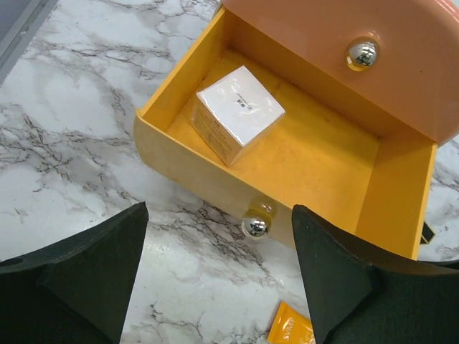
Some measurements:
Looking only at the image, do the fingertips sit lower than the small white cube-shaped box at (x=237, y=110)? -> yes
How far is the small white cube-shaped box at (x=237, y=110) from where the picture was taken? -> around 22.8 cm
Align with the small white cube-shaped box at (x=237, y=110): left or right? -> right
